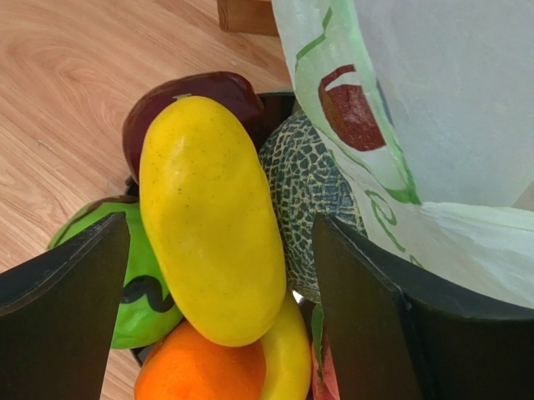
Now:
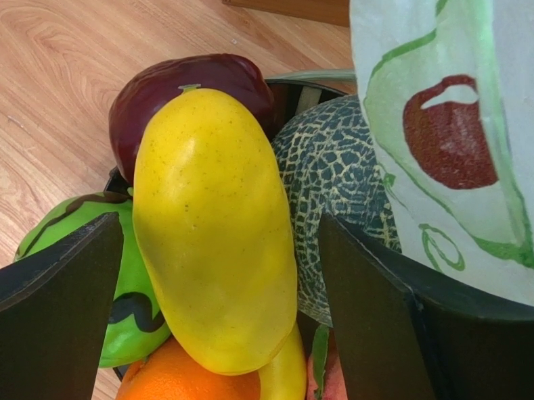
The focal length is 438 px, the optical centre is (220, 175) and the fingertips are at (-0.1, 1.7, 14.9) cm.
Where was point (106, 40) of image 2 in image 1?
[121, 69]
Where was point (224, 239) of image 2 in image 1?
[213, 216]
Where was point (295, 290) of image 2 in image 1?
[282, 264]
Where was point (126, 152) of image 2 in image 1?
[136, 159]
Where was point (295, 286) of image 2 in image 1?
[282, 261]
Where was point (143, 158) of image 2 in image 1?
[145, 155]
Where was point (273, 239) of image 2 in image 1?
[255, 216]
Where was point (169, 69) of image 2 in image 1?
[171, 87]
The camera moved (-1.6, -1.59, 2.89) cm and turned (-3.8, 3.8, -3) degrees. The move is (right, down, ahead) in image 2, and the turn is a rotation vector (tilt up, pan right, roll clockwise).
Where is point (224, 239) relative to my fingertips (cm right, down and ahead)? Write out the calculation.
Same point in image 1: (213, 216)
Lens distortion: small
With the camera's turn undone = (213, 216) rotated by (3.8, -3.8, 3) degrees = (183, 186)
Parallax in y = 186 − 239 = -53 px
Pixels from centre = 186 − 175 = 11 px
Depth = (focal length × move down − pixels from centre × move ahead) ÷ parallax = (438 × (-1.59) − 11 × 2.89) ÷ (-53) = (-696.42 − 31.79) ÷ (-53) = -728.21 ÷ (-53) = 13.7 cm
Right of the camera = (x − centre x) × depth ÷ focal length = (224 − 220) × 13.7 ÷ 438 = 0.1 cm
Down from the camera = (y − centre y) × depth ÷ focal length = (239 − 175) × 13.7 ÷ 438 = 2.0 cm
Offset = (right, down, depth) − fingertips = (0.1, 2.0, 13.7) − (-0.1, 1.7, 14.9) = (0.2, 0.3, -1.2) cm
Between the fingers? yes
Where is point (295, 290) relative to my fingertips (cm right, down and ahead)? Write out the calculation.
Same point in image 1: (282, 264)
Lens distortion: small
With the camera's turn undone = (282, 264) rotated by (3.8, -3.8, 3) degrees = (248, 236)
Parallax in y = 236 − 290 = -54 px
Pixels from centre = 236 − 175 = 61 px
Depth = (focal length × move down − pixels from centre × move ahead) ÷ parallax = (438 × (-1.59) − 61 × 2.89) ÷ (-54) = (-696.42 − 176.29) ÷ (-54) = -872.71 ÷ (-54) = 16.2 cm
Right of the camera = (x − centre x) × depth ÷ focal length = (295 − 220) × 16.2 ÷ 438 = 2.8 cm
Down from the camera = (y − centre y) × depth ÷ focal length = (290 − 175) × 16.2 ÷ 438 = 4.3 cm
Offset = (right, down, depth) − fingertips = (2.8, 4.3, 16.2) − (-0.1, 1.7, 14.9) = (2.9, 2.6, 1.3) cm
Between the fingers? no
